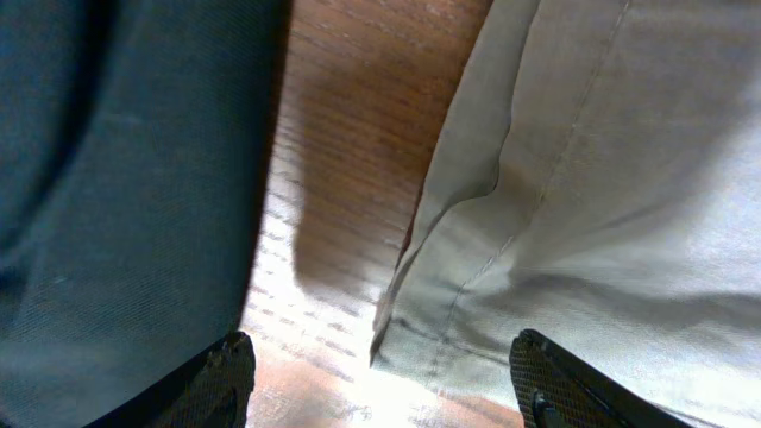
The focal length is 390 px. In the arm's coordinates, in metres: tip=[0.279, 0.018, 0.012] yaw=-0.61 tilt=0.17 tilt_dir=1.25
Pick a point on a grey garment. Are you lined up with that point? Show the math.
Grey garment: pixel (601, 255)
Going straight down, the gripper lands at: (385, 298)
Gap right in the picture: about 0.063 m
Gap up in the picture: about 0.017 m
Picture right, in the arm's axes = (cos(yaw), sin(yaw)) = (cos(-0.61), sin(-0.61)) = (0.820, -0.573)
Picture up, in the arm's axes = (-sin(yaw), cos(yaw)) = (0.573, 0.820)
Move = gap right * picture right + gap up * picture up = 0.063 * (0.820, -0.573) + 0.017 * (0.573, 0.820) = (0.061, -0.022) m
New position = tip + move = (0.279, 0.018) + (0.061, -0.022) = (0.340, -0.004) m
Distance to move = sqrt(0.061^2 + (-0.022)^2) = 0.065 m
Lined up (within 0.02 m)? 0.065 >= 0.02, so no
